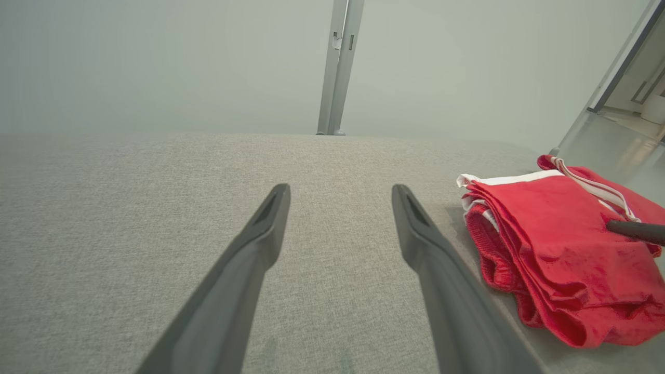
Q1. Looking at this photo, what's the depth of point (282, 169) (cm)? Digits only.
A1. 30.2

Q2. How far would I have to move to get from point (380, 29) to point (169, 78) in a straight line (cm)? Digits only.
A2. 50.0

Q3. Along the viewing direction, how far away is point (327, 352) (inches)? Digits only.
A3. 6.1

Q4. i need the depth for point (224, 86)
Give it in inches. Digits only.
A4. 23.2

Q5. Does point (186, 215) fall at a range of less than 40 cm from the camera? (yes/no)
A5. Yes.

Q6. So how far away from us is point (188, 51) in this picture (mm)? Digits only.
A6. 519

